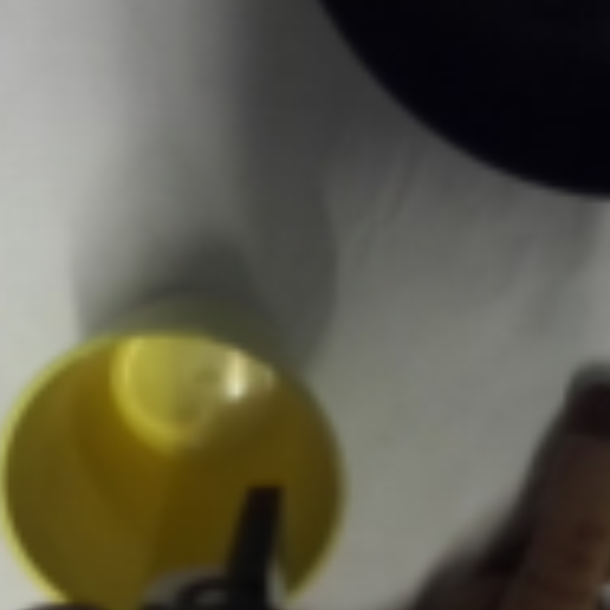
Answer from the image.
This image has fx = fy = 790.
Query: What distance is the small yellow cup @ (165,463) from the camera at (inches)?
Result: The depth is 9.7 inches.
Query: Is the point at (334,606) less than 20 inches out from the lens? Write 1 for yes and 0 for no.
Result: 1
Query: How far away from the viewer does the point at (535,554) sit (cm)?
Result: Roughly 23.7 centimetres.
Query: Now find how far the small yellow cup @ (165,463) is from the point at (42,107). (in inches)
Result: About 4.4 inches, straight-line.
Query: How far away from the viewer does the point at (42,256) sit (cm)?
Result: Estimated at 24.7 centimetres.
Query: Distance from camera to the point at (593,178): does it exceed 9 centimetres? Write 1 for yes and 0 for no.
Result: 1
